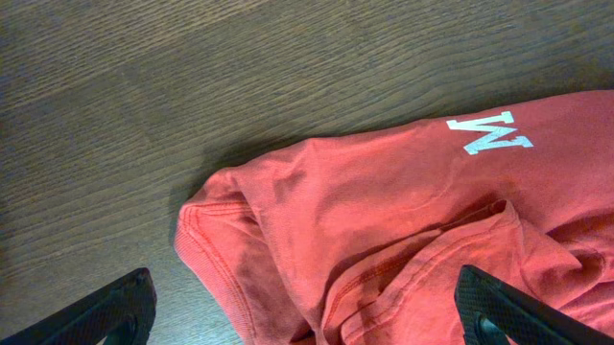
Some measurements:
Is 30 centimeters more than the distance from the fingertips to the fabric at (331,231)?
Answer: yep
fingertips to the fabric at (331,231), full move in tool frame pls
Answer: right by 1.6 centimeters, down by 5.2 centimeters, forward by 9.7 centimeters
